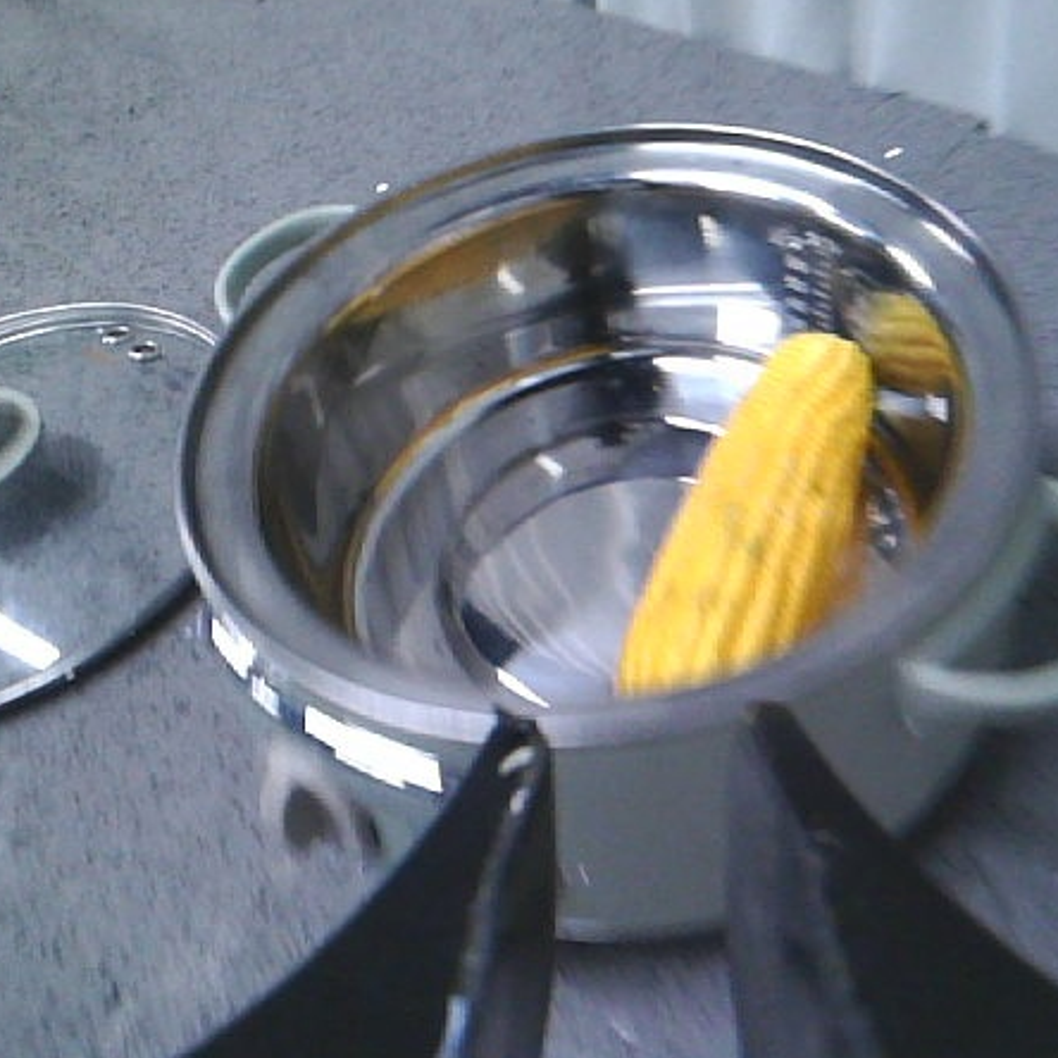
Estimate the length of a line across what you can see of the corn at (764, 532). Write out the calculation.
Physical size ≈ 5.0 cm
Endpoints: (688, 495), (843, 570)
Size in pixels = sqrt((843 - 688)^2 + (570 - 495)^2) = 172 px
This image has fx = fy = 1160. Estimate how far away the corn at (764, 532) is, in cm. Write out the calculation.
Depth = focal length * physical size / size in pixels = 1160 * 5.0 / 172 = 33.7 cm
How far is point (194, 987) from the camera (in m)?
0.359
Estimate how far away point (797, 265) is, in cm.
38.3
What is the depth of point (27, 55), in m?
0.781
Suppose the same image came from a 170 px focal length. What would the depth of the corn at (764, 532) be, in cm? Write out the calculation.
Depth = focal length * physical size / size in pixels = 170 * 5.0 / 172 = 4.9 cm
